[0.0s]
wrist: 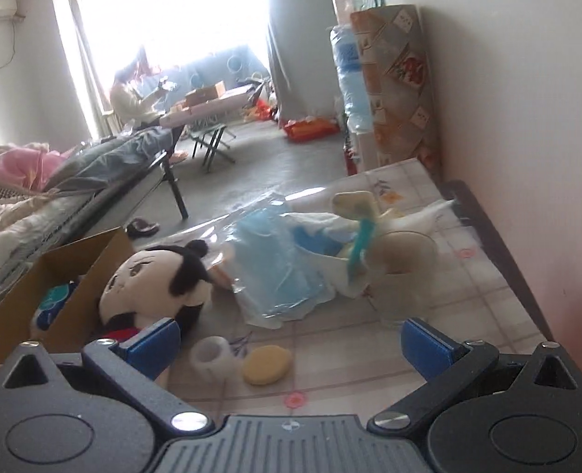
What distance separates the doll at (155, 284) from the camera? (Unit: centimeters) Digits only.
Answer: 35
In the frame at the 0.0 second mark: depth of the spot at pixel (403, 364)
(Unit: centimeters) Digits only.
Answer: 29
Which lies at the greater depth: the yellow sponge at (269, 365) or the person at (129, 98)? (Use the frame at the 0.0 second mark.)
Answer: person
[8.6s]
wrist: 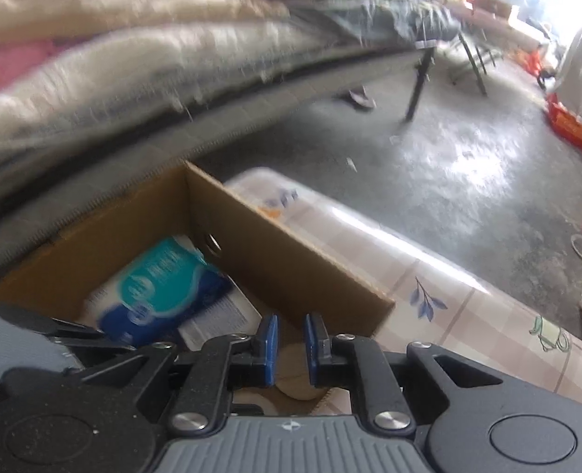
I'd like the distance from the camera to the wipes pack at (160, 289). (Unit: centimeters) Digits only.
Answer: 26
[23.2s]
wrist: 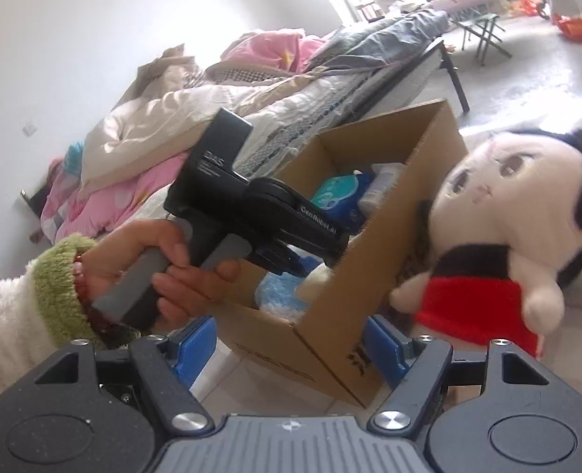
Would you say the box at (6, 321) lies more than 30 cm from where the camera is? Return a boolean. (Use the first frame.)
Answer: true
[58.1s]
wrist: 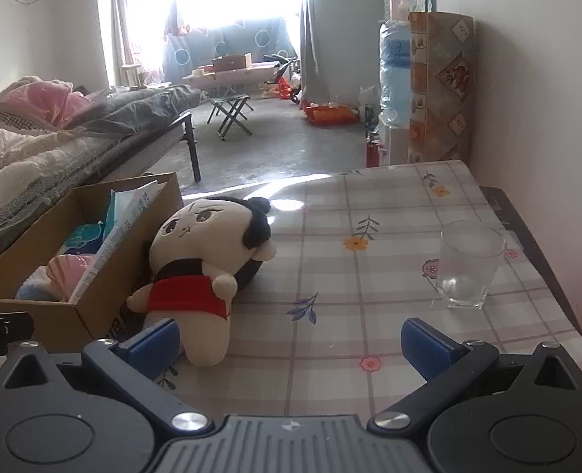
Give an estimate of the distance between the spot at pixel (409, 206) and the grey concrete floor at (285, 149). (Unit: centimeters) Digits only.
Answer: 165
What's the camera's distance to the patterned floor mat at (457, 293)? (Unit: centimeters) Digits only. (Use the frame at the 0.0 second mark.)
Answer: 35
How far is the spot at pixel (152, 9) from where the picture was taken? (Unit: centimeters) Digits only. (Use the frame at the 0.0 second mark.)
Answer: 300
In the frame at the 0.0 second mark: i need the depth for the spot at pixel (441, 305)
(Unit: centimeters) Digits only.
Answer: 34
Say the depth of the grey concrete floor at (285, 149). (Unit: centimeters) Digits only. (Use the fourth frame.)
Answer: 211
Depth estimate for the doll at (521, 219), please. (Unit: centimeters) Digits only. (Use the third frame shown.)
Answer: 18
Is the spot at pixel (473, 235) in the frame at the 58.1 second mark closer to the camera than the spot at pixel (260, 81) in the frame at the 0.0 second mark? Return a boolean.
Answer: true
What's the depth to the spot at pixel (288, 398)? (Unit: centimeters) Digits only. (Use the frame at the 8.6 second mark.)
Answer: 26
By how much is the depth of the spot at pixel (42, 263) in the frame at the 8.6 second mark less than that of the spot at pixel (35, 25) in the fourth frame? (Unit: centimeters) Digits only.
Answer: 192
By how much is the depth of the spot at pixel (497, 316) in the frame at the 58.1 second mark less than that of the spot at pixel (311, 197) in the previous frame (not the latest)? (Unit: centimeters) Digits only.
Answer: 16
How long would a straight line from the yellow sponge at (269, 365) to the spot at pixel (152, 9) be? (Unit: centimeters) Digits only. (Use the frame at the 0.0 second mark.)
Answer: 405
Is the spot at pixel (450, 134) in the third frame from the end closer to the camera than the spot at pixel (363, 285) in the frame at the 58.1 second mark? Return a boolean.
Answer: false
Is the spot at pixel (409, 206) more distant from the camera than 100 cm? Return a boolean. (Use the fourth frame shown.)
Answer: false
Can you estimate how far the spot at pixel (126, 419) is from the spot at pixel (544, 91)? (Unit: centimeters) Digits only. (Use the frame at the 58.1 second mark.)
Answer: 83
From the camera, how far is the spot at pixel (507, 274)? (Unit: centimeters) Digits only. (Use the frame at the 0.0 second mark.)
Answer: 35
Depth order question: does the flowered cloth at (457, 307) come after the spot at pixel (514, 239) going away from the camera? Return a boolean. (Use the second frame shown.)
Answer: false
